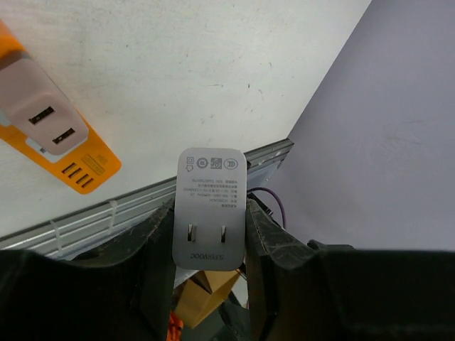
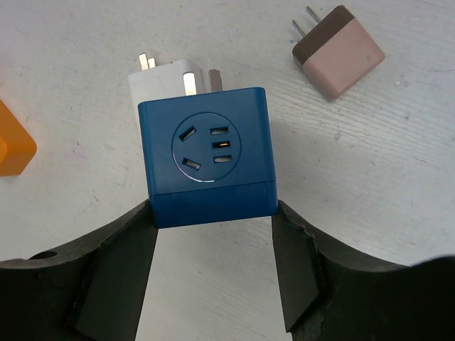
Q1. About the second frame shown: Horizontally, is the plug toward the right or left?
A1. right

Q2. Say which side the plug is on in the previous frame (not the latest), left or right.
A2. left

